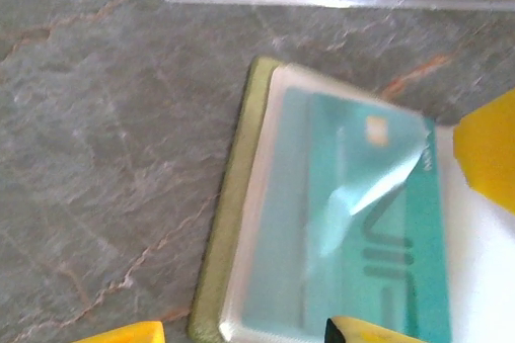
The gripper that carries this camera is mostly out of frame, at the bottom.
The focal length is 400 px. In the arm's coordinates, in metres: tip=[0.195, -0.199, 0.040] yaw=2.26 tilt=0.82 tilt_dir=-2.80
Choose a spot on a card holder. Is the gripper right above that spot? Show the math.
Card holder: pixel (225, 242)
Going straight down, the gripper lands at: (209, 334)
Gap right in the picture ~ 0.005 m
Gap up in the picture ~ 0.028 m
Picture right, in the arm's axes = (cos(yaw), sin(yaw)) = (cos(2.26), sin(2.26)) = (-0.636, 0.772)
Picture up, in the arm's axes = (-sin(yaw), cos(yaw)) = (-0.772, -0.636)
Move = gap right * picture right + gap up * picture up = 0.005 * (-0.636, 0.772) + 0.028 * (-0.772, -0.636) = (-0.025, -0.014) m
Target = tip + move = (0.195, -0.199) + (-0.025, -0.014) = (0.170, -0.213) m
Distance to move = sqrt((-0.025)**2 + (-0.014)**2) = 0.029 m
Lined up (within 0.02 m)? 0.029 >= 0.02, so no
